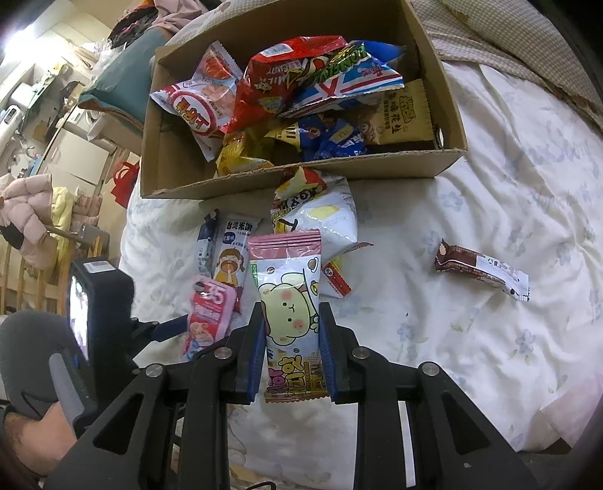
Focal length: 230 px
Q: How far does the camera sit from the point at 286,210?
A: 162 mm
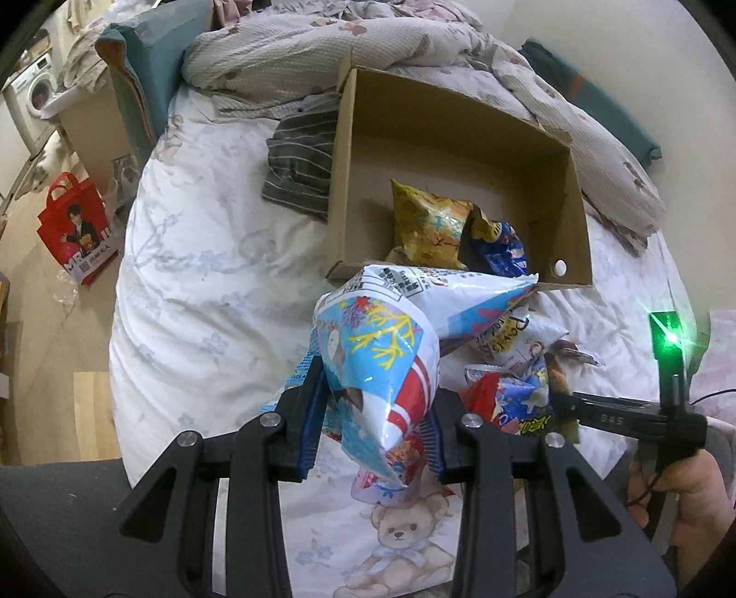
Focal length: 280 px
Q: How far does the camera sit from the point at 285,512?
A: 172 mm
